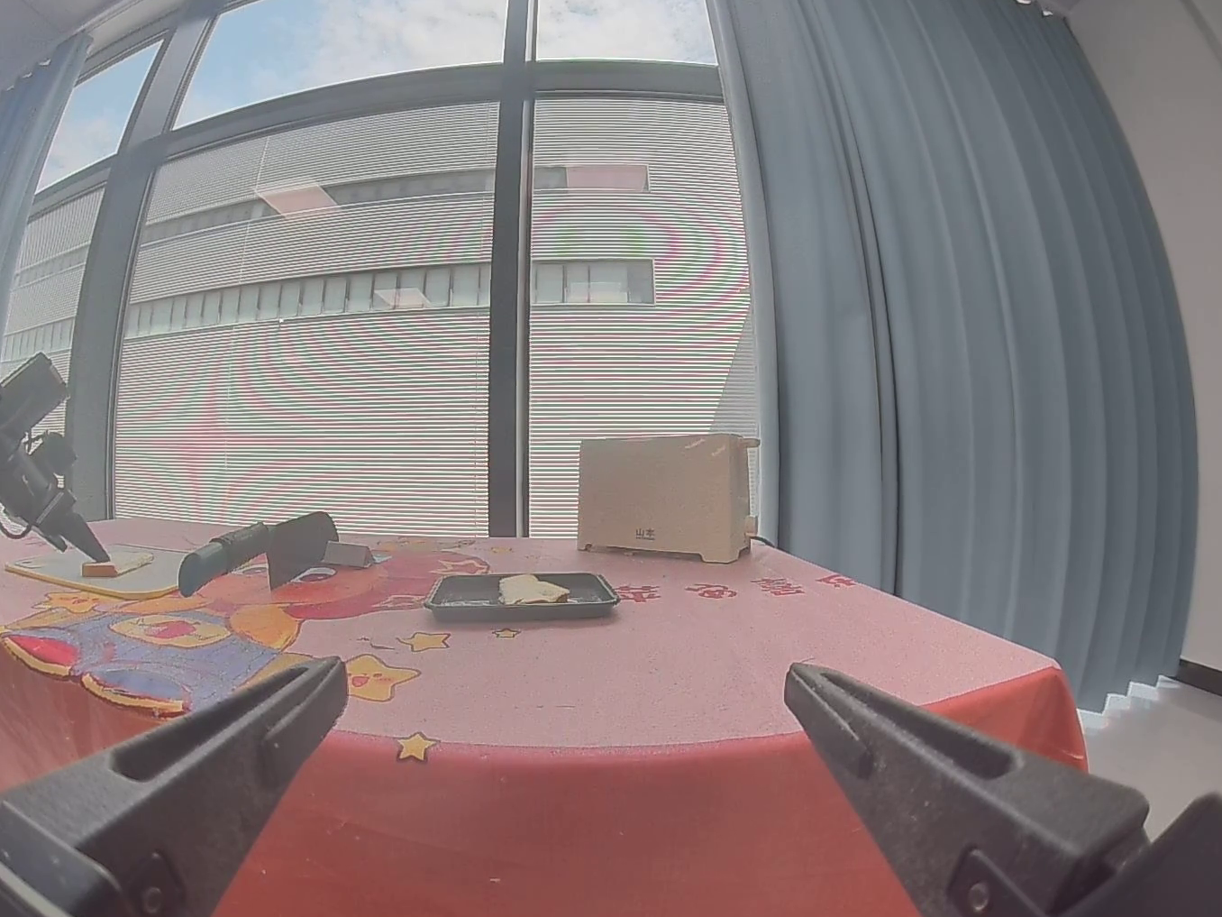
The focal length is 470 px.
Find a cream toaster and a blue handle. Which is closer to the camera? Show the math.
Cream toaster: at (667, 493), depth ≈ 59.4 cm
Blue handle: at (256, 547), depth ≈ 36.3 cm
Comparison: 36.3 < 59.4
Closer: blue handle
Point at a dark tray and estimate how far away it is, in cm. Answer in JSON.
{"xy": [463, 605], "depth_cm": 35.5}
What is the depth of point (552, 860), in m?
0.164
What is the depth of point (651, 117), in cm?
112.6
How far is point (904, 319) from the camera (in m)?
0.905
